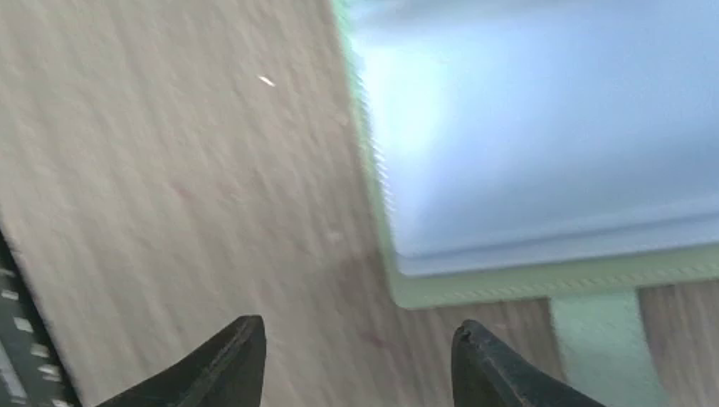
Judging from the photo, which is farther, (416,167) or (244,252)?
(244,252)

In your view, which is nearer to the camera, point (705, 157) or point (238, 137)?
point (705, 157)

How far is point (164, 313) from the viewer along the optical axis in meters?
0.197

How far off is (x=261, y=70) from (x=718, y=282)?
0.426 ft

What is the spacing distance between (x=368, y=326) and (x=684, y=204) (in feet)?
0.292

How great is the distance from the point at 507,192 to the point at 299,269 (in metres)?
0.064

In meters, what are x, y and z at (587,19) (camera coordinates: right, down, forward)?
(0.051, -0.041, 0.141)

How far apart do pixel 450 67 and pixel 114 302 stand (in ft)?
0.430

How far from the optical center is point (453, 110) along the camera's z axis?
153 millimetres

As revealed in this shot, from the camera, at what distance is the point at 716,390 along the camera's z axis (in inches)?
6.12

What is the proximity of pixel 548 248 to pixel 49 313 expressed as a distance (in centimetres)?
16.6

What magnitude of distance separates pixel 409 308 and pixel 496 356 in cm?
6.3

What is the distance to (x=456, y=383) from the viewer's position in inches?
5.34

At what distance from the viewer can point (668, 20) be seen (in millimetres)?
137

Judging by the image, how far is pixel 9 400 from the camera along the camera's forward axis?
0.729ft

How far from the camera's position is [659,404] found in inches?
6.28

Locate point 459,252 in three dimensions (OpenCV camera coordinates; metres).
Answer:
(0.026, 0.013, 0.161)

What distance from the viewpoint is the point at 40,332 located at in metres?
0.212

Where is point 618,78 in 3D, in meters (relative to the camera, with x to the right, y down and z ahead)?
(0.059, -0.028, 0.142)

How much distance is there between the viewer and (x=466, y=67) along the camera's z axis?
5.92 inches
